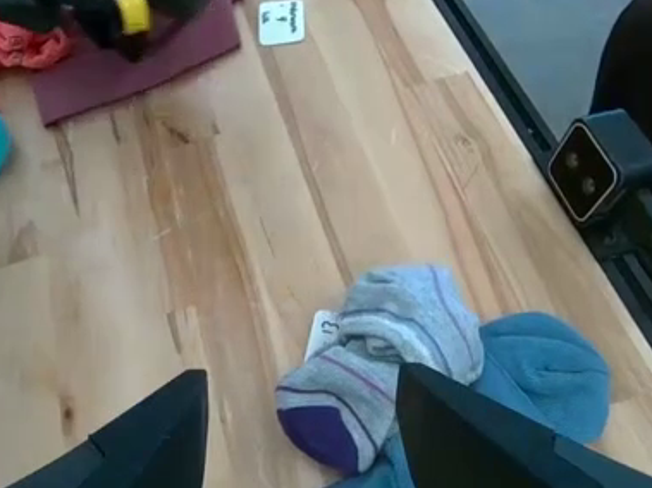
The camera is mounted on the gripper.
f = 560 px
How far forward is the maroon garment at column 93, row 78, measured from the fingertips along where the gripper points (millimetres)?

368 millimetres.

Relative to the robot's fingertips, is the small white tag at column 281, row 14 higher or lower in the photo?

Higher.

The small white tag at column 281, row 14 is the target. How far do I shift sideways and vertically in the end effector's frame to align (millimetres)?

Right 7 millimetres and up 117 millimetres.

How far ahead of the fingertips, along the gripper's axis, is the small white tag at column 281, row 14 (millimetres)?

397 millimetres.

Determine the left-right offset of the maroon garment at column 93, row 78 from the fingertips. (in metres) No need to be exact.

Left 0.14 metres.

